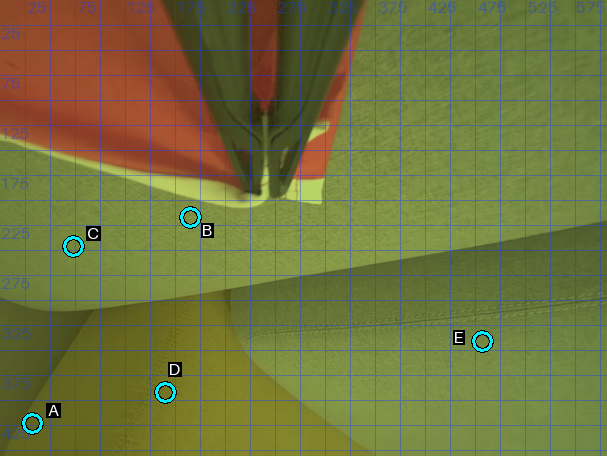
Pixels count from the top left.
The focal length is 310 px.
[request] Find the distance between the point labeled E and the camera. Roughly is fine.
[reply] 318mm.
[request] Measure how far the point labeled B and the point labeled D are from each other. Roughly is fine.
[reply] 328mm.
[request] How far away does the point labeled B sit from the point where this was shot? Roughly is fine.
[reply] 189mm.
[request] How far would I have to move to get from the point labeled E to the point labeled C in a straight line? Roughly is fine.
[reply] 384mm.
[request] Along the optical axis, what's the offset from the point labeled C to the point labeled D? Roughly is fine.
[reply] 162mm.
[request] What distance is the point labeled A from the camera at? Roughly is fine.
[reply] 438mm.
